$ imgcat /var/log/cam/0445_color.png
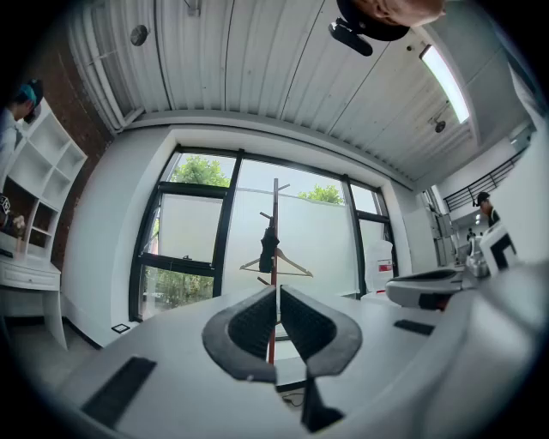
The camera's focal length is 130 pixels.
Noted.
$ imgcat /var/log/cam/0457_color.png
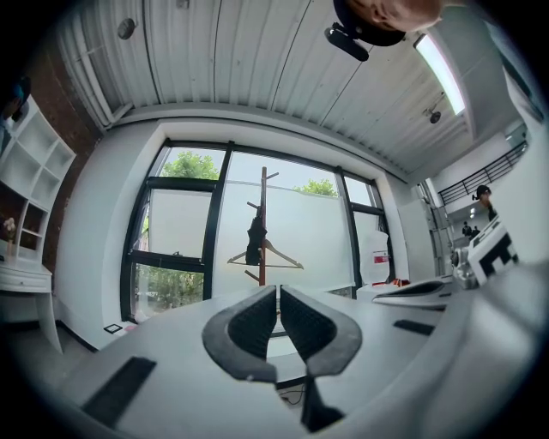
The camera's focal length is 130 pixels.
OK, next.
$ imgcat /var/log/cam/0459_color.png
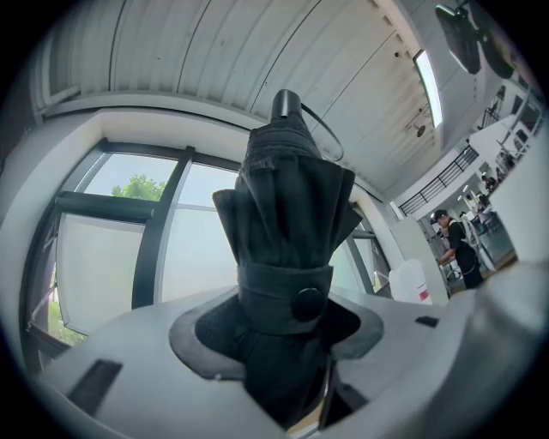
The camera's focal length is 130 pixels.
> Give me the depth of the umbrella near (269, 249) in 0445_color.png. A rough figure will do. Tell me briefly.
Maybe 0.7 m.
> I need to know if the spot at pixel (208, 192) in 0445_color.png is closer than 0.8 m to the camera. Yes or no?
No
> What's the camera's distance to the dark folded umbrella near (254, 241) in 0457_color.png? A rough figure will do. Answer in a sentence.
Its depth is about 0.6 m.
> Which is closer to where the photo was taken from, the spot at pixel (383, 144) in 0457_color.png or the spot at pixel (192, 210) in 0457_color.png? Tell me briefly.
Closer: the spot at pixel (192, 210) in 0457_color.png
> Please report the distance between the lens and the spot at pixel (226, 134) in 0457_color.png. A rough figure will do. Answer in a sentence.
The camera is 1.4 m from the spot at pixel (226, 134) in 0457_color.png.
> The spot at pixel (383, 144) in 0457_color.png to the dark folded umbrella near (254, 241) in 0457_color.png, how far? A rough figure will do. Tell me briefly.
roughly 2.6 m
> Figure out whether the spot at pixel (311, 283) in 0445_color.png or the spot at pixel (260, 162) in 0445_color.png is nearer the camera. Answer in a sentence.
The closer one is the spot at pixel (311, 283) in 0445_color.png.
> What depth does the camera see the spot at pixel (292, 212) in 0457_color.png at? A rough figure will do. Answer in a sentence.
That's 1.5 m.
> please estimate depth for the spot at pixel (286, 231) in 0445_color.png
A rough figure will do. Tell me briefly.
1.5 m or so.
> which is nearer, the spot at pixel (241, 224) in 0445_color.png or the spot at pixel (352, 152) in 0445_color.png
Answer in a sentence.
The spot at pixel (241, 224) in 0445_color.png is nearer.
